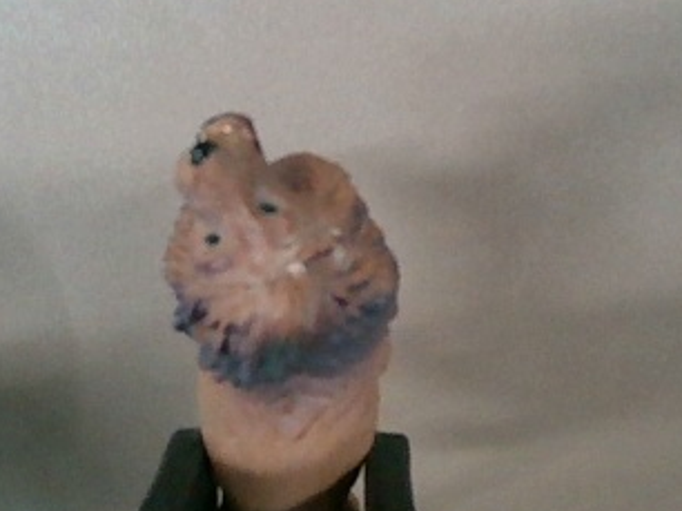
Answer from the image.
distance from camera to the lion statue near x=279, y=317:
110 millimetres
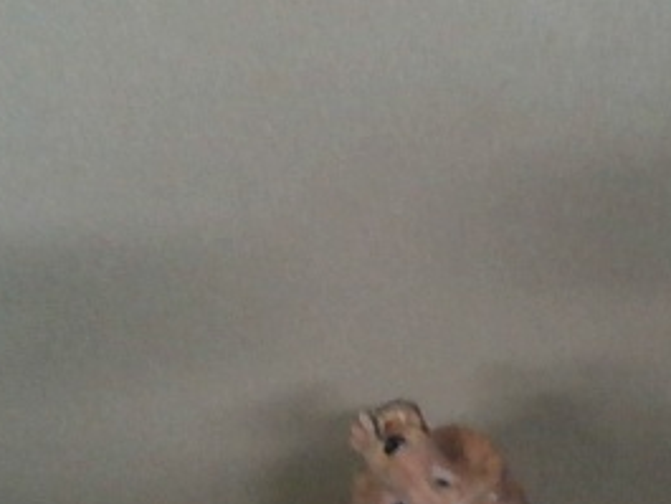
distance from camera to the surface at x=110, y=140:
220 millimetres
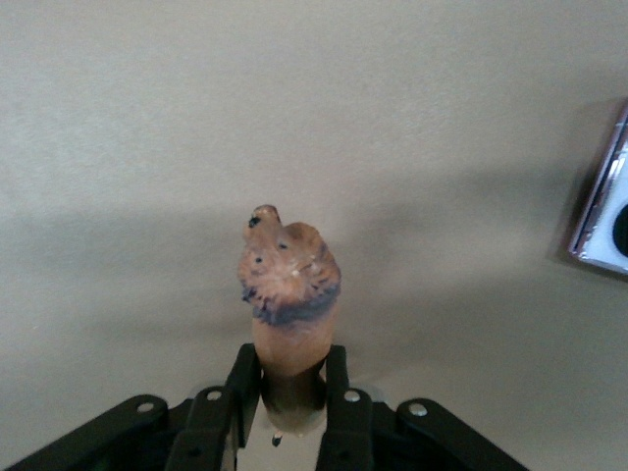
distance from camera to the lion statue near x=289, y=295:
109 millimetres
